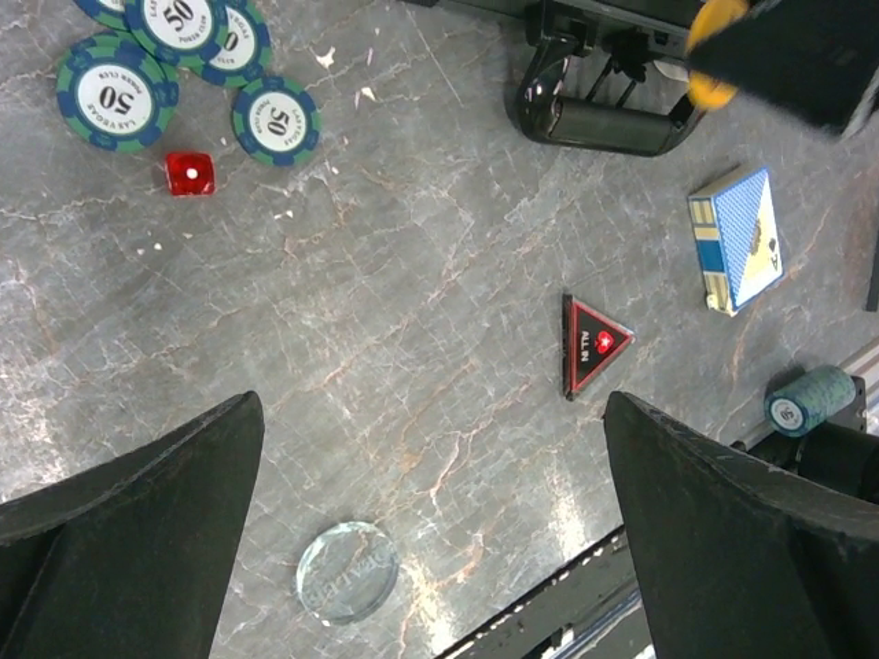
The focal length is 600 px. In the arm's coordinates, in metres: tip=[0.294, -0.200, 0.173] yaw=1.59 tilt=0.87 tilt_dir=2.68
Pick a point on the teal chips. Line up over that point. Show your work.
Teal chips: pixel (179, 62)
Spot straight below the gripper: (275, 329)
Gap right in the picture ≈ -0.038 m
Gap up in the picture ≈ 0.117 m
Picture right, in the arm's axes = (cos(yaw), sin(yaw)) = (cos(1.59), sin(1.59)) = (-0.019, 1.000)
Picture up, in the arm's axes = (-sin(yaw), cos(yaw)) = (-1.000, -0.019)
Move = gap right × picture right + gap up × picture up = -0.038 × (-0.019, 1.000) + 0.117 × (-1.000, -0.019) = (-0.116, -0.040) m
Goal = tip + move = (0.294, -0.200) + (-0.116, -0.040) = (0.178, -0.240) m
Length of the move = √((-0.116)² + (-0.040)²) = 0.123 m
Already lined up (within 0.02 m)? 0.123 ≥ 0.02, so no
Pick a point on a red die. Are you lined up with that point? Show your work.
Red die: pixel (188, 170)
Spot straight below the gripper: (275, 329)
Gap right in the picture ≈ -0.038 m
Gap up in the picture ≈ 0.072 m
Picture right, in the arm's axes = (cos(yaw), sin(yaw)) = (cos(1.59), sin(1.59)) = (-0.019, 1.000)
Picture up, in the arm's axes = (-sin(yaw), cos(yaw)) = (-1.000, -0.019)
Move = gap right × picture right + gap up × picture up = -0.038 × (-0.019, 1.000) + 0.072 × (-1.000, -0.019) = (-0.071, -0.039) m
Goal = tip + move = (0.294, -0.200) + (-0.071, -0.039) = (0.223, -0.239) m
Length of the move = √((-0.071)² + (-0.039)²) = 0.081 m
Lined up (within 0.02 m)? 0.081 ≥ 0.02, so no
